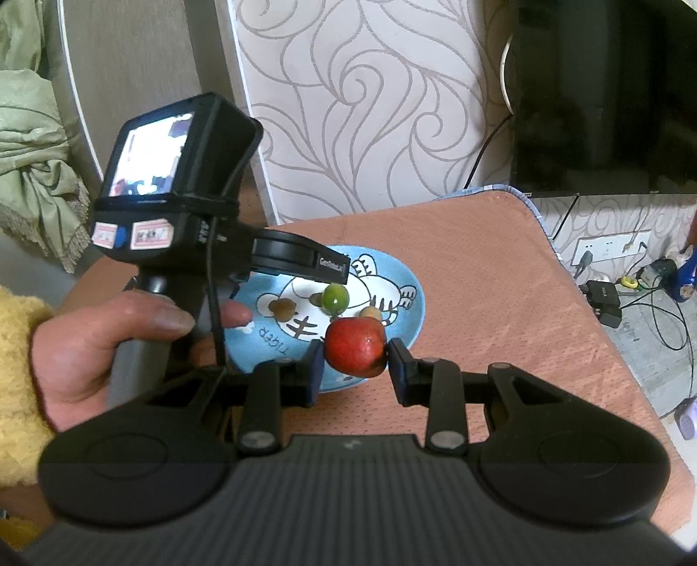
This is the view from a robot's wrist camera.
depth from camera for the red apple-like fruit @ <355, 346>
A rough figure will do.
Its depth is about 14 centimetres.
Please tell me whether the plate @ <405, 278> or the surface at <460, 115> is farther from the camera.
I'd go with the surface at <460, 115>.
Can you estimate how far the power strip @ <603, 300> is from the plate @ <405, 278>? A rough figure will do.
Straight line: 77 centimetres.
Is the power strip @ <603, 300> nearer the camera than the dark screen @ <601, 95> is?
No.
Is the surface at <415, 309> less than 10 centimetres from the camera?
No.
